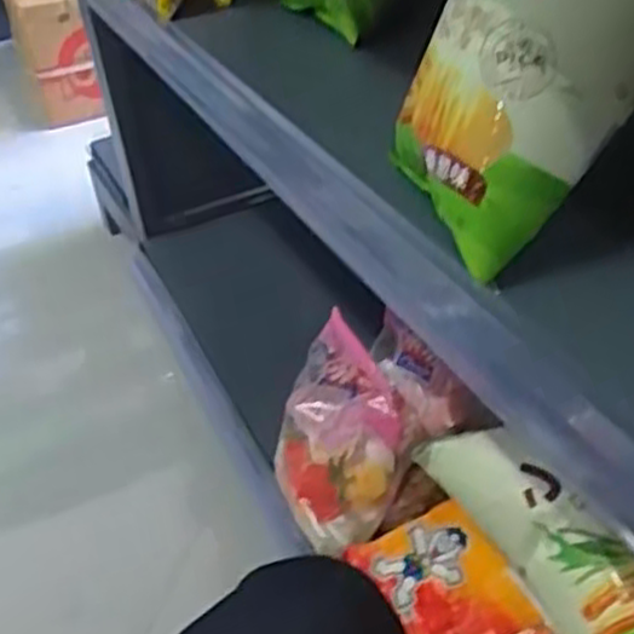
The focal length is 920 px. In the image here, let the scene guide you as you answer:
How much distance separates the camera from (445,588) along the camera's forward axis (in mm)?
716

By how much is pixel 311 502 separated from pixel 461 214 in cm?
45.5

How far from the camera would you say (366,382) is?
0.863 m

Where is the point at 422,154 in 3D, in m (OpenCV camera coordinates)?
(0.062, -0.095, 0.533)

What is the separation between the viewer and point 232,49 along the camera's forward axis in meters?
0.998

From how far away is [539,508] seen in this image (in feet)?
2.068

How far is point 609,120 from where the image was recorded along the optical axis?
1.679 ft

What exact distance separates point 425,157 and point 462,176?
0.113 ft

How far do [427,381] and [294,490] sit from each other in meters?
0.167

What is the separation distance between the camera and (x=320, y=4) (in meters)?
0.907

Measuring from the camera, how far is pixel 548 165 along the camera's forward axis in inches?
20.10

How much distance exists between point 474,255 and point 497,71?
10.2 centimetres

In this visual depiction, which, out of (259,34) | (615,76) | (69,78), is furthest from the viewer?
(69,78)

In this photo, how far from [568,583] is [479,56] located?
1.113 feet

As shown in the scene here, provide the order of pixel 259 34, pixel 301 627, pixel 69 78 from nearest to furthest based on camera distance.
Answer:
pixel 301 627 < pixel 259 34 < pixel 69 78

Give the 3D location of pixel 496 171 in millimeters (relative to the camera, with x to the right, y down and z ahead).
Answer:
(98, -80, 500)

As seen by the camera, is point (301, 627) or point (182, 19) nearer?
point (301, 627)

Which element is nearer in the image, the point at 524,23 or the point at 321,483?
the point at 524,23

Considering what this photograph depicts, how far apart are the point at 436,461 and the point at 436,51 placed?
1.014 feet

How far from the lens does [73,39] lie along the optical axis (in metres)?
2.477

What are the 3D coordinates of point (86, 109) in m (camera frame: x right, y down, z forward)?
(-0.695, -0.626, 2.765)

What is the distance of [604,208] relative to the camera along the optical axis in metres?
0.605

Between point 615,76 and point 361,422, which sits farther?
point 361,422
